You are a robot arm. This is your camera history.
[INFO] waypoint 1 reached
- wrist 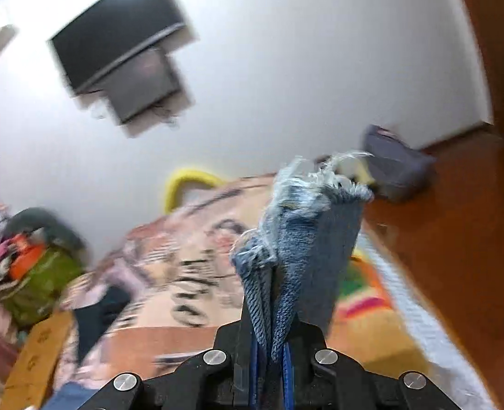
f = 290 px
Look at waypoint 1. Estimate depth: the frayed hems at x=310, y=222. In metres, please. 0.09 meters
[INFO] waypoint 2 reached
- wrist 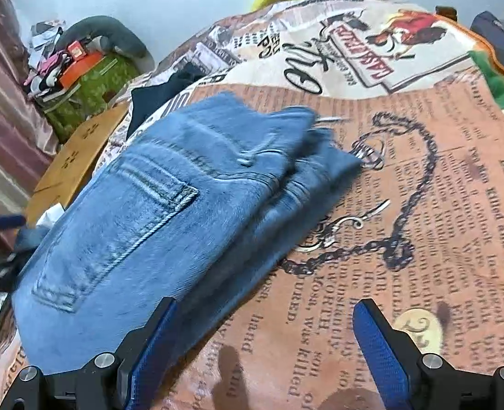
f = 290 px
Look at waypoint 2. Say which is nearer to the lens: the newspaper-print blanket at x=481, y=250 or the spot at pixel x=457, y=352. The spot at pixel x=457, y=352
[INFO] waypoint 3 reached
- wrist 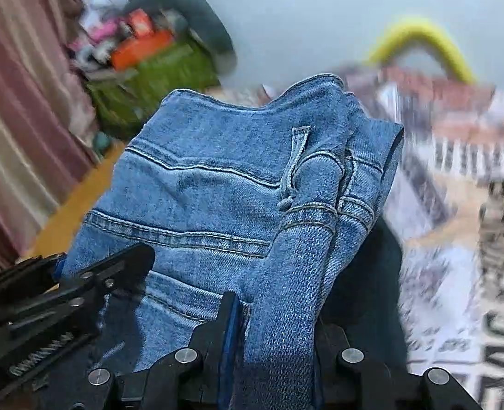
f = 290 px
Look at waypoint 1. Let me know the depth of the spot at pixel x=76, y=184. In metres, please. 1.58 meters
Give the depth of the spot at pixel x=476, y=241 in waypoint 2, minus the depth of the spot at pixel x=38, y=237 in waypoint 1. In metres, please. -1.31 meters
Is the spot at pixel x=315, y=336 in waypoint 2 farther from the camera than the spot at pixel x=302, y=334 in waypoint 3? Yes
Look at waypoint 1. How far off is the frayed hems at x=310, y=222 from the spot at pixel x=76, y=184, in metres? 1.88 meters
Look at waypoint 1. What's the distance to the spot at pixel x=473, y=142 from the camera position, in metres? 1.55 meters
